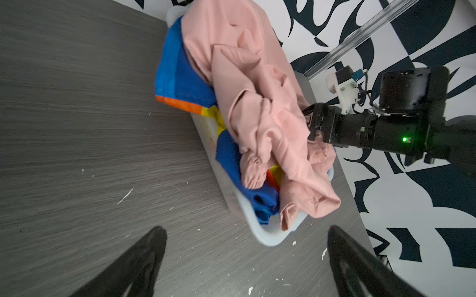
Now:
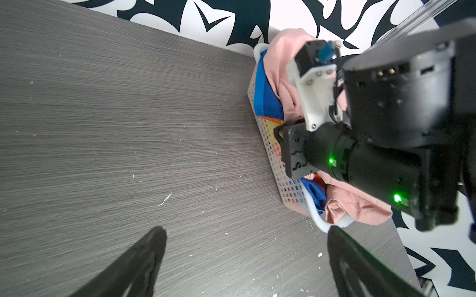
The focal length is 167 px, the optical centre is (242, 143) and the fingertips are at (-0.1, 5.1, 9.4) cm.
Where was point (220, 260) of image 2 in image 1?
[192, 259]
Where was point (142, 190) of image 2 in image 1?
[95, 187]
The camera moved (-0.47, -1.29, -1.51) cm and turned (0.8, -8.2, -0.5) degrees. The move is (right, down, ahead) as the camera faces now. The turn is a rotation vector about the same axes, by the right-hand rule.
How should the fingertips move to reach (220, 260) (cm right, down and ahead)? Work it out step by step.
In image 1: (192, 259)
Lens distortion: small
With the camera's turn undone = (192, 259) rotated by (-0.8, 8.2, 0.5) degrees = (216, 258)
Shift in x = 216 - 220 = -4 px, too small to triangulate
Estimated depth: about 26.4 cm
Right of the camera: about -3.6 cm
Down from the camera: about 17.5 cm
From the fingertips = (right, down, depth) - fingertips = (-3.6, 17.5, 26.4) - (-0.1, 5.1, 9.4) = (-3.5, 12.4, 17.0) cm
Would closing now pinch that exact spot? no
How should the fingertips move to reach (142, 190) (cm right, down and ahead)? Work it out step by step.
In image 1: (95, 187)
Lens distortion: small
With the camera's turn undone = (95, 187) rotated by (-0.8, 8.2, 0.5) degrees = (132, 184)
Shift in x = 132 - 142 = -10 px
Pixels from centre = 132 - 242 = -110 px
Depth = (focal length * move right - pixels from centre * move ahead) / shift = (167 * (-0.47) - (-110) * (-1.51)) / (-10) = (-78.49 - 166.1) / (-10) = -244.59 / (-10) = 24.5 cm
Right of the camera: about -14.8 cm
Down from the camera: about 6.6 cm
From the fingertips = (right, down, depth) - fingertips = (-14.8, 6.6, 24.5) - (-0.1, 5.1, 9.4) = (-14.7, 1.5, 15.1) cm
Would closing now pinch that exact spot? no
